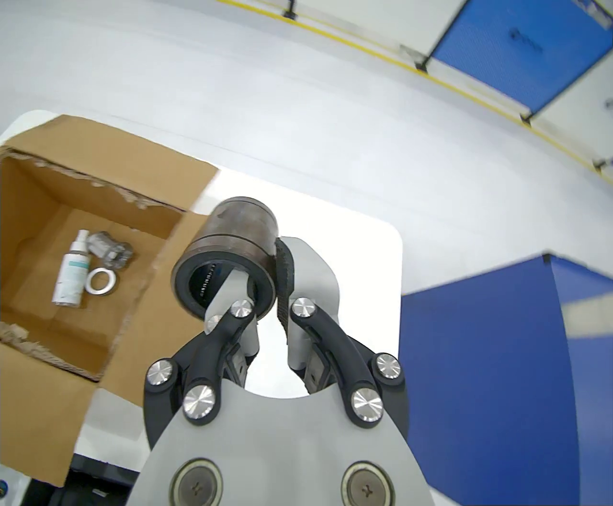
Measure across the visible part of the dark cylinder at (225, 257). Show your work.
Actual span ≈ 4.3 cm
Edges: (181, 256), (274, 260)
Span in the image = √((274 - 181)² + (260 - 256)²) = 93 px
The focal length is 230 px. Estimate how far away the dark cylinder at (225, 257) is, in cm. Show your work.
Distance = focal length × actual span / span in the image = 230 × 4.3 / 93 = 10.6 cm
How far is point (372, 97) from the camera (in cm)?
193.3
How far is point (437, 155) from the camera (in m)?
1.850
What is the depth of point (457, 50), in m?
2.123
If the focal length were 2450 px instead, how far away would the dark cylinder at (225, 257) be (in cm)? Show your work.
Distance = focal length × actual span / span in the image = 2450 × 4.3 / 93 = 113.3 cm
